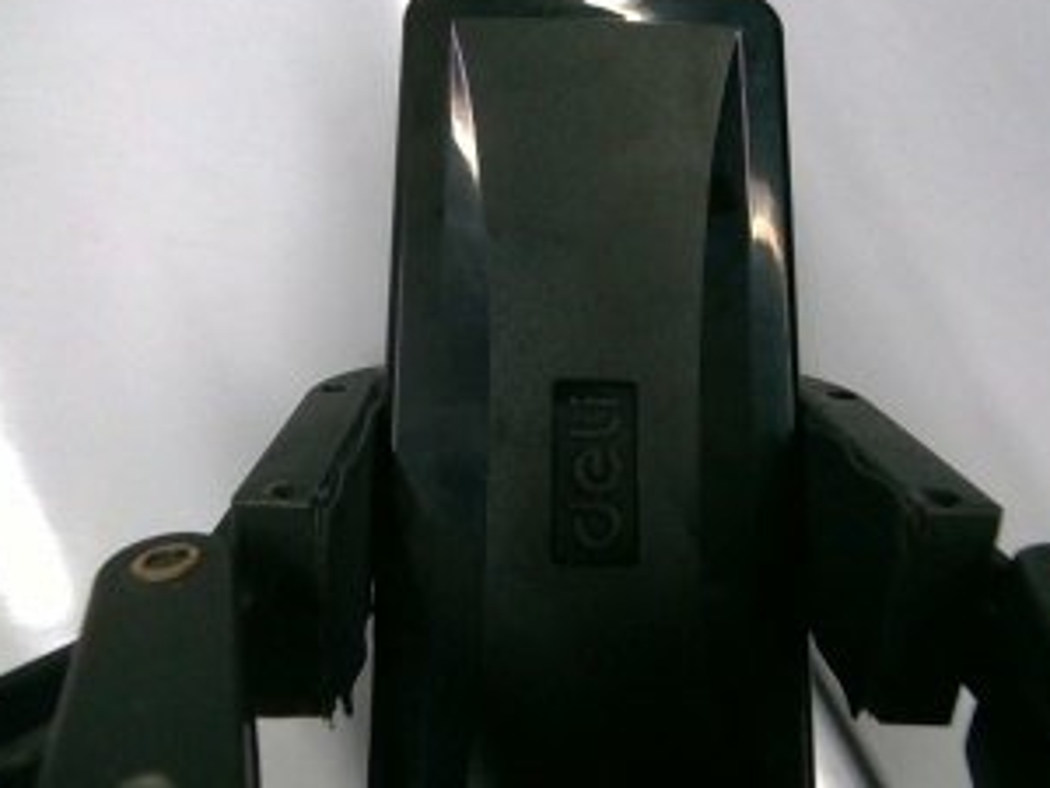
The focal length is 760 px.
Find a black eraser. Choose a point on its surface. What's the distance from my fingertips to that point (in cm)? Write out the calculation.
Where the fingertips would meet: at (559, 411), depth ≈ 11.2 cm
Black eraser: at (593, 383), depth ≈ 7.7 cm
Ahead = object depth - fingertip depth = 7.7 - 11.2 = -3.5 cm
Right of the fingertips ≈ 0.1 cm
Down from the fingertips ≈ -0.5 cm
Distance = sqrt(ahead^2 + right^2 + down^2) = sqrt((-3.5)^2 + 0.1^2 + (-0.5)^2) = 3.5 cm
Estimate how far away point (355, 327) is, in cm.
11.7
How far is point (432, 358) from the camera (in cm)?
7.7
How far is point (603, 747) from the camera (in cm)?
7.2
